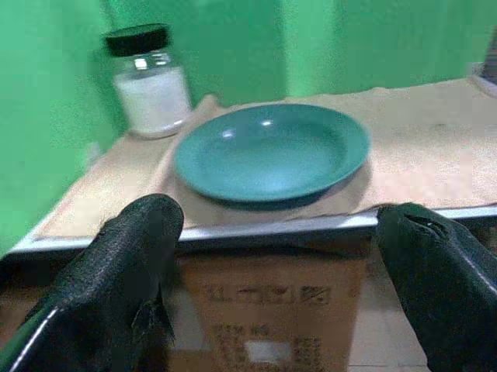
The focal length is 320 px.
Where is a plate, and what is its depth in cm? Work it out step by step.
Pixel: (272, 153)
Edges: (174, 158), (368, 147)
Apparent size = √((368 - 174)² + (158 - 147)²) = 194 px
Actual size ≈ 22.2 cm
Distance = focal length × actual size / apparent size = 320 × 22.2 / 194 = 36.6 cm
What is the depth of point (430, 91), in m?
0.506
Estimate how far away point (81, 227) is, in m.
0.343
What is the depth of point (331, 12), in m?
0.471
